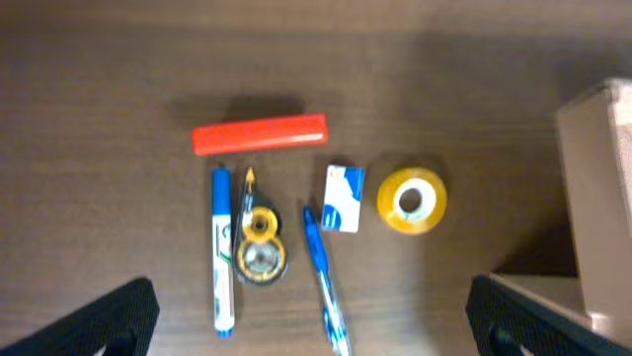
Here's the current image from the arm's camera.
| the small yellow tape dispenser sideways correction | Left: 5 cm |
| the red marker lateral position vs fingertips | Left: 4 cm |
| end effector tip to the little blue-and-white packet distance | 18 cm |
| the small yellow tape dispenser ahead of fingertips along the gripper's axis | 15 cm |
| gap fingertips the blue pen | 19 cm |
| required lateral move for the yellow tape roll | Right |
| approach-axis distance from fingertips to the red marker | 17 cm |
